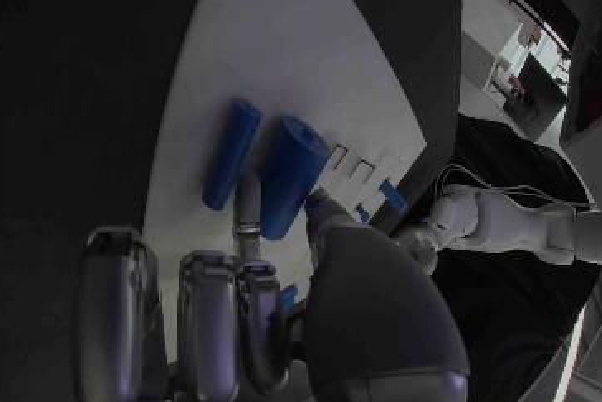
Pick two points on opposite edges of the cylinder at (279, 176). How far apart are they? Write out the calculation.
Physical size: about 2.8 cm
Opposite edges: (263, 169), (308, 191)
Size in pixels = sqrt((308 - 263)^2 + (191 - 169)^2) = 50 px
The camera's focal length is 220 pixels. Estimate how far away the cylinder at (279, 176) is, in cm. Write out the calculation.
Distance = focal length * physical size / size in pixels = 220 * 2.8 / 50 = 12.3 cm
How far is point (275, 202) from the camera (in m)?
0.131
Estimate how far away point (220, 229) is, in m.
0.156
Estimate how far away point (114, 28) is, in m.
0.051
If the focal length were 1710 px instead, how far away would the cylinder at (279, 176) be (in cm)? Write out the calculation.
Distance = focal length * physical size / size in pixels = 1710 * 2.8 / 50 = 95.8 cm
